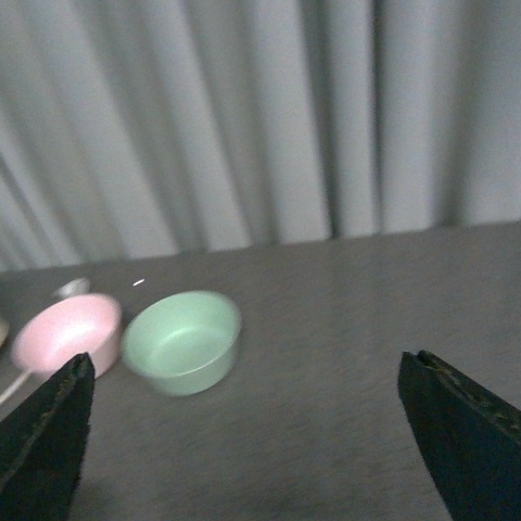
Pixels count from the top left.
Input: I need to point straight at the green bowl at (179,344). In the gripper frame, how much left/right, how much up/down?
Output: left 3.0 cm; down 24.5 cm
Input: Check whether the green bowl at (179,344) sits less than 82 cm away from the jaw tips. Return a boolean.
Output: true
